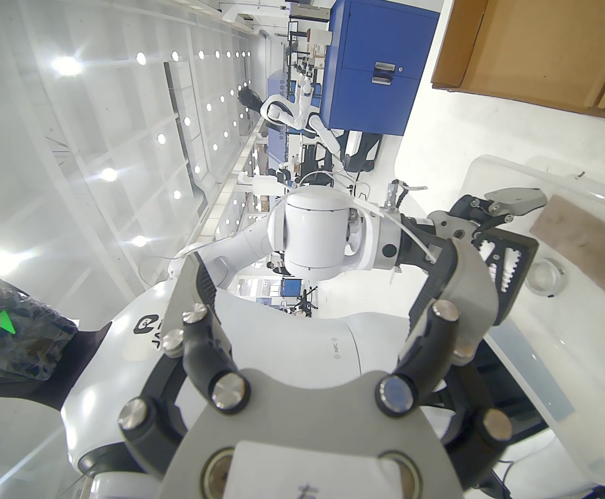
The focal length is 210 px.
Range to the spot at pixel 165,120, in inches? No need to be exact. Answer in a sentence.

In camera coordinates, the spot at pixel 165,120 has a depth of 150 inches.

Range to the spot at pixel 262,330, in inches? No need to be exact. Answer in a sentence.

In camera coordinates, the spot at pixel 262,330 has a depth of 15 inches.

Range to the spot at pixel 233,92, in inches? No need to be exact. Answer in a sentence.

In camera coordinates, the spot at pixel 233,92 has a depth of 217 inches.

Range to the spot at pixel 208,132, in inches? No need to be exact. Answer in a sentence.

In camera coordinates, the spot at pixel 208,132 has a depth of 195 inches.

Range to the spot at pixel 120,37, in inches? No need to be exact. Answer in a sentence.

In camera coordinates, the spot at pixel 120,37 has a depth of 115 inches.

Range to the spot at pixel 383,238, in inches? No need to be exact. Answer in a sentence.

In camera coordinates, the spot at pixel 383,238 has a depth of 9 inches.

